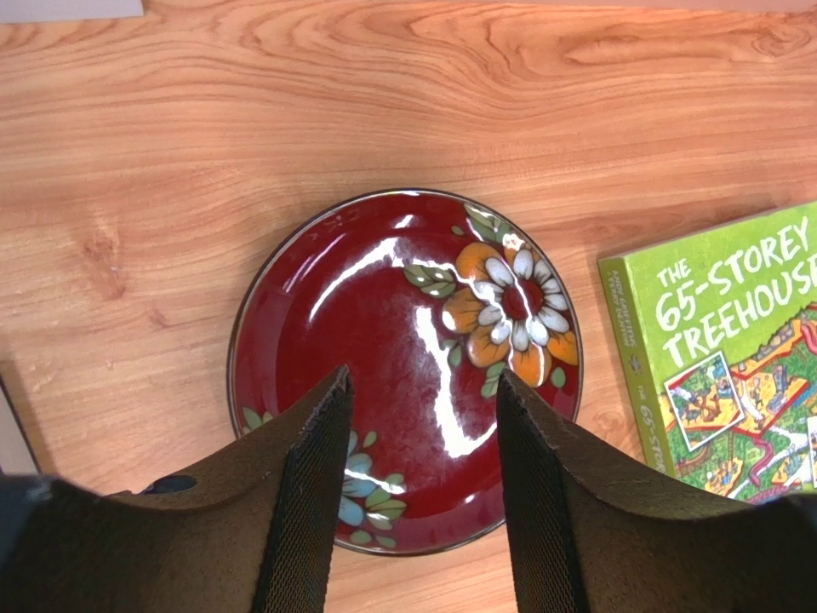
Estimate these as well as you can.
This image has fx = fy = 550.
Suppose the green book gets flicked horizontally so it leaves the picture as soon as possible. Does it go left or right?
Right.
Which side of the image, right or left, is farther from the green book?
Left.
